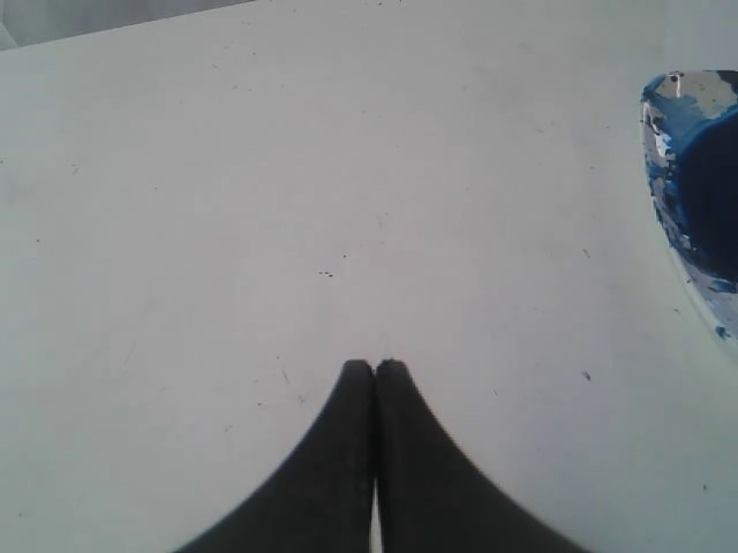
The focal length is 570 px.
Query: In terms of depth, which comes first from the camera: the point at (429, 305) or the point at (400, 24)?
Options: the point at (429, 305) | the point at (400, 24)
Result: the point at (429, 305)
Query: In terms of depth, which comes first from the camera: the point at (279, 416) or the point at (426, 174)?
Options: the point at (426, 174) | the point at (279, 416)
Result: the point at (279, 416)
Query: In terms of depth, which comes first from the camera: the point at (668, 133) or the point at (136, 130)?
Options: the point at (668, 133) | the point at (136, 130)
Result: the point at (668, 133)
Query: Compute the depth of the point at (72, 439) in camera coordinates.
Options: 52.8 cm | 27.3 cm
Result: 27.3 cm
